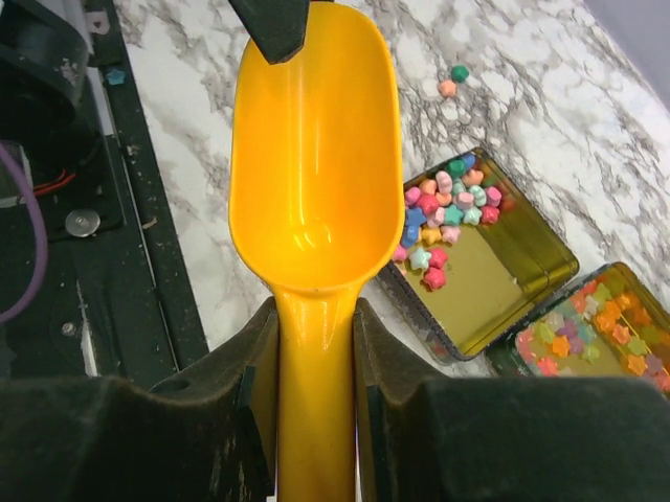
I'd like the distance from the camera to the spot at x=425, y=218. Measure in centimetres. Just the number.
42.3
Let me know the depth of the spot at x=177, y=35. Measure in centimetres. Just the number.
49.8
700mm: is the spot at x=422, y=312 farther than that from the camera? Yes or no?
No.
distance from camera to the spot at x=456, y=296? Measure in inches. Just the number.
16.9
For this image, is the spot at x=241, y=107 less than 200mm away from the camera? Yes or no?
Yes.
